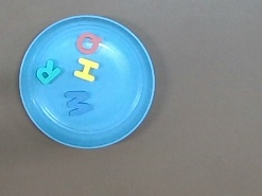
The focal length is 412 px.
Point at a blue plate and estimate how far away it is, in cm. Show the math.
Pixel: (126, 115)
Edge pixels: (19, 82), (155, 82)
Size in pixels = 155 − 19 = 136 px
True size ≈ 19.9 cm
Depth = focal length × true size / size in pixels = 412 × 19.9 / 136 = 60.3 cm
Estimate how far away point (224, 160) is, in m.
0.630
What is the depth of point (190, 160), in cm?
63.2
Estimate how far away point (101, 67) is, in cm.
61.2
